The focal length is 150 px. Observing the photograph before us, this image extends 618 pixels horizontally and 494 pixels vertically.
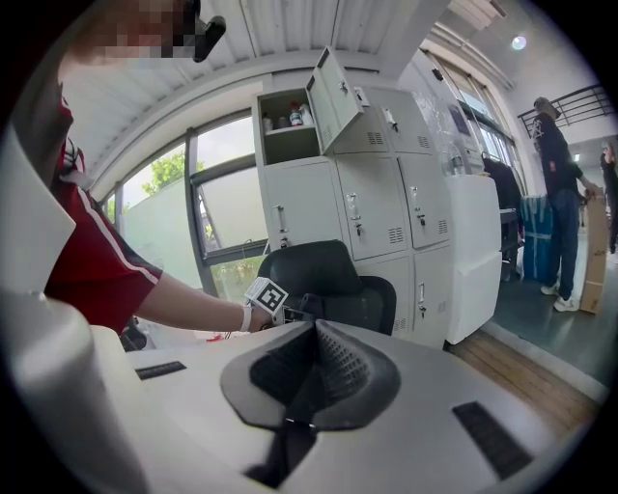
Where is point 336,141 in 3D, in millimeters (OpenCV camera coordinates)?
(93, -399, 462)

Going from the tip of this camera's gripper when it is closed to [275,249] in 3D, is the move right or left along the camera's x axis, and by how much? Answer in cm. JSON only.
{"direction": "left", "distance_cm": 13.7}

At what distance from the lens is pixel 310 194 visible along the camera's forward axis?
0.566 metres

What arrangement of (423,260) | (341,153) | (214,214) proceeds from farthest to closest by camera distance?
(214,214) > (423,260) > (341,153)

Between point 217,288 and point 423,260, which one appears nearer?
point 423,260

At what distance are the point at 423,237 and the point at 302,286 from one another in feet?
1.967

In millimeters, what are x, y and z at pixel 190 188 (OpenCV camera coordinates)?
(-1240, -633, 1196)

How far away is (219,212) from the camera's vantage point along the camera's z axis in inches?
51.95

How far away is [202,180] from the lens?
4.046ft

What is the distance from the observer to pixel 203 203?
4.255 feet

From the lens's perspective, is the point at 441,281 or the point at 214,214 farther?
the point at 214,214

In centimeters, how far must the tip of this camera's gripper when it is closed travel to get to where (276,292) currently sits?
24.8

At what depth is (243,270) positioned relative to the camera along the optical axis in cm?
136.4

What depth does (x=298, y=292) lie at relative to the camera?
495 mm

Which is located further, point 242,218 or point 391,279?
point 242,218

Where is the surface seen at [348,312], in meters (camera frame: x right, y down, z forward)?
(0.117, 0.198, 0.440)

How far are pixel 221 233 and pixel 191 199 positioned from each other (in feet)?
1.620

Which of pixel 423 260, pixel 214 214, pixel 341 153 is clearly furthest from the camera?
pixel 214 214

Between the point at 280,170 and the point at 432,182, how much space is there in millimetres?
732

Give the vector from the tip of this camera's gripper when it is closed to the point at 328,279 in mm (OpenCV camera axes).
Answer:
(61, 37, 334)

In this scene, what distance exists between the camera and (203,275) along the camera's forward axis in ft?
4.223

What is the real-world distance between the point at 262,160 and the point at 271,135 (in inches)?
7.03

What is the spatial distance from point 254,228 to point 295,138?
0.927 metres

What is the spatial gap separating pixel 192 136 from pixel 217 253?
56.05 inches

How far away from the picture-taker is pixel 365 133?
54.5 cm

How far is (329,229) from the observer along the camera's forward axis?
0.581 m

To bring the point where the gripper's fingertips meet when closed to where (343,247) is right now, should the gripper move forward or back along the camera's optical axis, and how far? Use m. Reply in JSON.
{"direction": "forward", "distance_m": 0.324}
